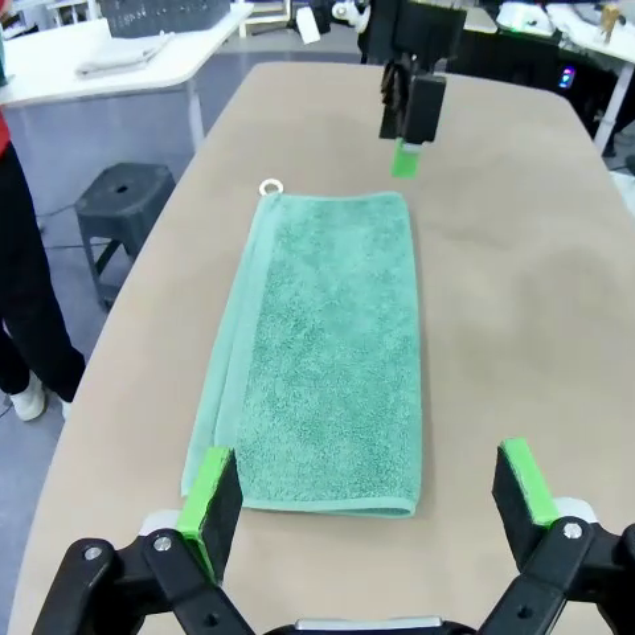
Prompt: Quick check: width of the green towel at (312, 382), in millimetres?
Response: roughly 180 millimetres

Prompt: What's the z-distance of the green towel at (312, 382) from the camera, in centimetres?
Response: roughly 39.3 centimetres

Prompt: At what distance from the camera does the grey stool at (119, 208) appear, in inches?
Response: roughly 47.5 inches

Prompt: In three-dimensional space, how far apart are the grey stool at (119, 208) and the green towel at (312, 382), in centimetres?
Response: roughly 110.9 centimetres

